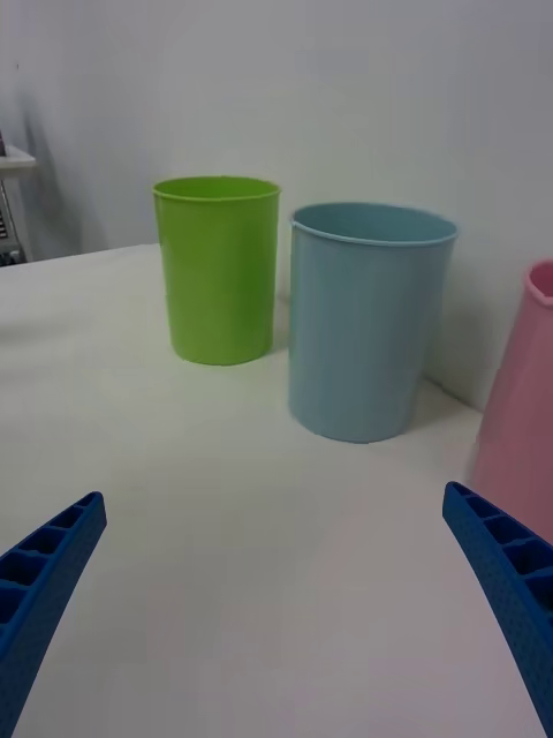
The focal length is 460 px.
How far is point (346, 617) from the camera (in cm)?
32.8
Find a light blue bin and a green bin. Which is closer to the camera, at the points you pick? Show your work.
Light blue bin: at (364, 316), depth ≈ 41.4 cm
Green bin: at (219, 268), depth ≈ 55.1 cm
Depths: 41.4 < 55.1
Closer: light blue bin
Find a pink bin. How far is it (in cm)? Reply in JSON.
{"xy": [520, 404], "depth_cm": 32.1}
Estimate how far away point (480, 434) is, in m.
0.380
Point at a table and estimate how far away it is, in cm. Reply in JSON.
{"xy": [232, 542], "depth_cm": 38.1}
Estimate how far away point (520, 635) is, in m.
0.094
